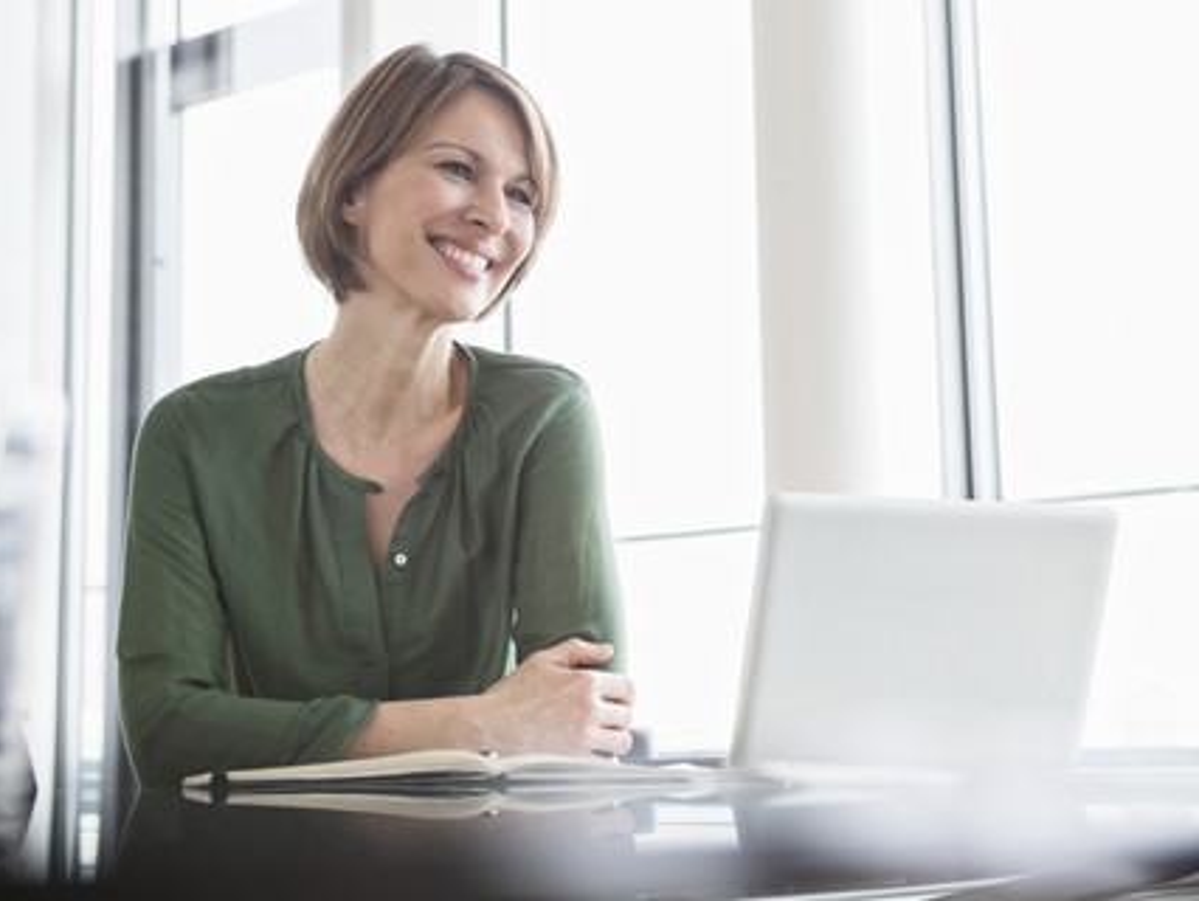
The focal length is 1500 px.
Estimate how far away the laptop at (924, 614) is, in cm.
117.8
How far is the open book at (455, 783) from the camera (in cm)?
95.4
